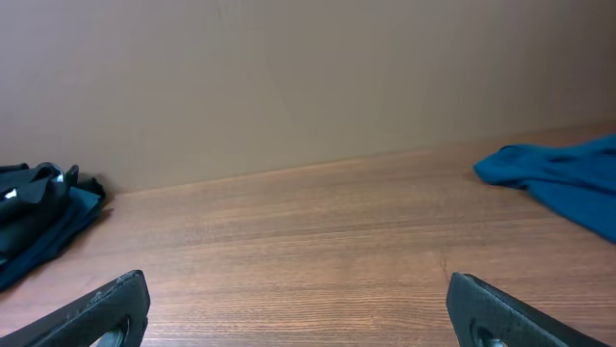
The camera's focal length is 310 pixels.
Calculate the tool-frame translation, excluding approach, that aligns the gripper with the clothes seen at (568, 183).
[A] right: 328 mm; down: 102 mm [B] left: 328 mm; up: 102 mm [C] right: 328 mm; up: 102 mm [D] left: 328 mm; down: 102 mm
[A] right: 328 mm; down: 102 mm
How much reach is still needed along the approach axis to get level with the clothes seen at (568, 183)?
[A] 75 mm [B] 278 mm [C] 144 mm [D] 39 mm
[B] 278 mm
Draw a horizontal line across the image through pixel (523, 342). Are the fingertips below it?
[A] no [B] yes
[A] no
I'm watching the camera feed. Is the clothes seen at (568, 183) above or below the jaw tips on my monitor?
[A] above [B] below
[A] above
